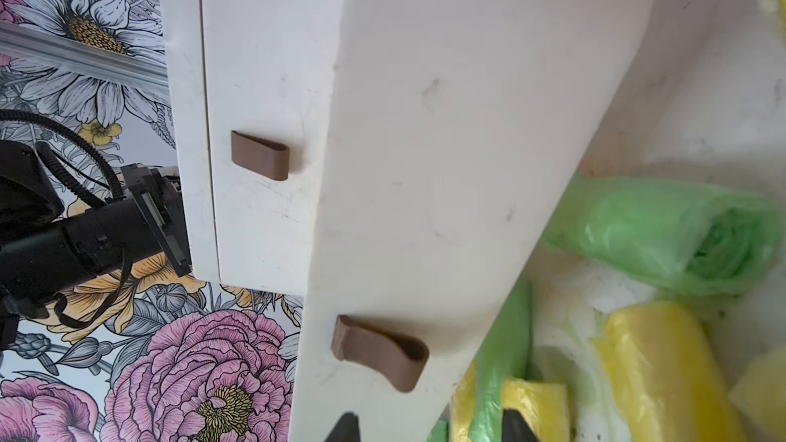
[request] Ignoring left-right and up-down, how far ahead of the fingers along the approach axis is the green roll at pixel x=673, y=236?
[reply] approx. 3.3 cm
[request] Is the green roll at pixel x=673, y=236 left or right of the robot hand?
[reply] right
